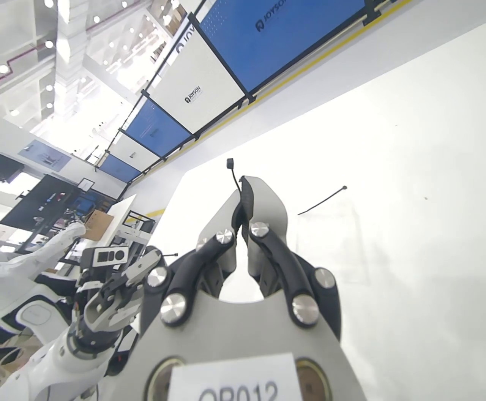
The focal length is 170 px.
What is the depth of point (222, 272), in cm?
8.3
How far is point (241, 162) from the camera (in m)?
0.524
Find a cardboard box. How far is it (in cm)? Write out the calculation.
Position in the image: (98, 221)
Opposite edges: (88, 238), (104, 213)
Size in the image = √((104 - 88)² + (238 - 213)²) = 30 px
Actual size ≈ 22.3 cm
Distance = focal length · actual size / size in the image = 170 · 22.3 / 30 = 126.4 cm
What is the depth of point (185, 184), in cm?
73.4
